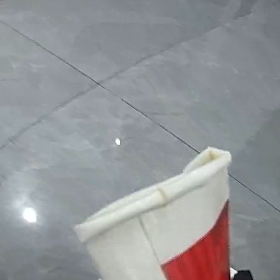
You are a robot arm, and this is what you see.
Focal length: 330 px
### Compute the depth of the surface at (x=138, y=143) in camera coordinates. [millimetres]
around 856 mm

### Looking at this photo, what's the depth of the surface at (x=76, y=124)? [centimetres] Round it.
around 87 cm

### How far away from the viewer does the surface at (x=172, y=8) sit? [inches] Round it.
around 59 in

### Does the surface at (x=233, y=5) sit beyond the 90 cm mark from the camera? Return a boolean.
true

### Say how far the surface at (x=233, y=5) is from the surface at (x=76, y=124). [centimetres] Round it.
around 134 cm

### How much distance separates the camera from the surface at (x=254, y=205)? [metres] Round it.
around 0.78 m

